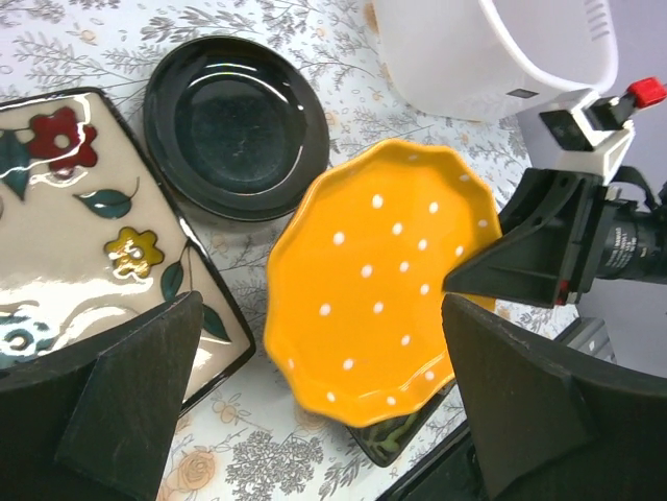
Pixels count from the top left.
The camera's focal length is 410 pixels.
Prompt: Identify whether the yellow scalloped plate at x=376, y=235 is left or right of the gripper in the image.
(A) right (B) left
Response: A

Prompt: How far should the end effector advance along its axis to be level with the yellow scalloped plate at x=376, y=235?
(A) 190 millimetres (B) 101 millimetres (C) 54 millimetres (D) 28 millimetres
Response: B

